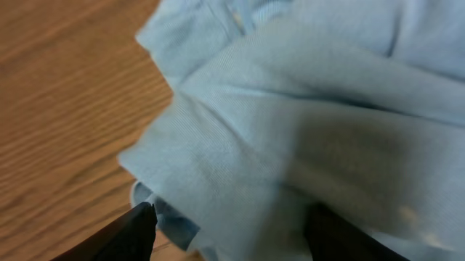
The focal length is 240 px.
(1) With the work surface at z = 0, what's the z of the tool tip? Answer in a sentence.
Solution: The fingertips are 32 millimetres off the work surface.
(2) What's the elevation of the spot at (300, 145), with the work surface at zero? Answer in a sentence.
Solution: Measured up from the work surface, the spot at (300, 145) is at 18 millimetres.
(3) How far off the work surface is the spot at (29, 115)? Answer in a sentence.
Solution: The spot at (29, 115) is 0 millimetres above the work surface.
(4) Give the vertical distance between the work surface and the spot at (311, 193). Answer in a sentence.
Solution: The spot at (311, 193) is 20 millimetres above the work surface.
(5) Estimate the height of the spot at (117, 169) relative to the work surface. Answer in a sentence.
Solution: Relative to the work surface, the height of the spot at (117, 169) is 0 millimetres.
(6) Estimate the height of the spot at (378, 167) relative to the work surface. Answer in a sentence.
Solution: Relative to the work surface, the height of the spot at (378, 167) is 22 millimetres.
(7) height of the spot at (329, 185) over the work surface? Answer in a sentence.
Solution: Measured up from the work surface, the spot at (329, 185) is at 21 millimetres.
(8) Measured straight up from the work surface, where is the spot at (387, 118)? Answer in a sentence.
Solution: The spot at (387, 118) is 19 millimetres above the work surface.
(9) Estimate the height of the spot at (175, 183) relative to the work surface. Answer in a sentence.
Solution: Relative to the work surface, the height of the spot at (175, 183) is 21 millimetres.
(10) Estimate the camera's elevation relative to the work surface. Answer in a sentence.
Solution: The lens's height over the work surface is 127 millimetres.
